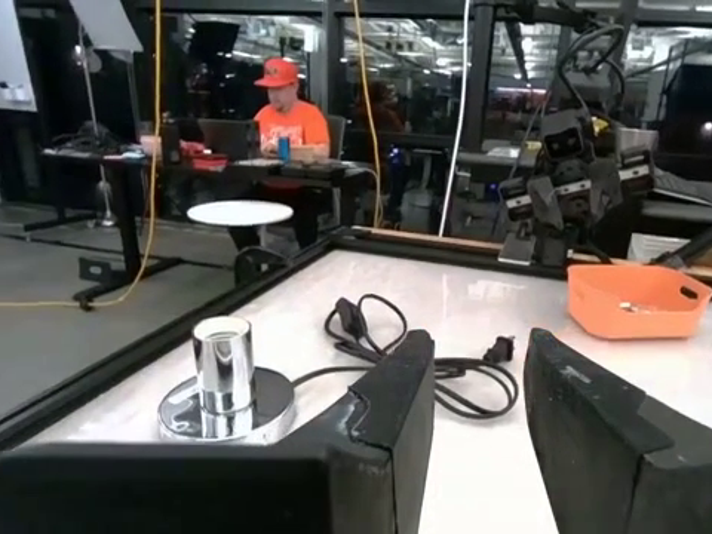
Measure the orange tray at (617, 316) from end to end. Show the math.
Physical size ≈ 15.5 cm
Opposite edges: (568, 301), (708, 301)
Size in the image = 708 − 568 = 140 px
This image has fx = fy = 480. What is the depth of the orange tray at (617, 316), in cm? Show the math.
Depth = focal length × physical size / size in the image = 480 × 15.5 / 140 = 53.1 cm
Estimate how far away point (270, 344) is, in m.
0.485
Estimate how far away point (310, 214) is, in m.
2.415
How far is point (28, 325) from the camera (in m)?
2.088
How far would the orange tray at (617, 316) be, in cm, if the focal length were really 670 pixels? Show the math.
Depth = focal length × physical size / size in the image = 670 × 15.5 / 140 = 74.2 cm
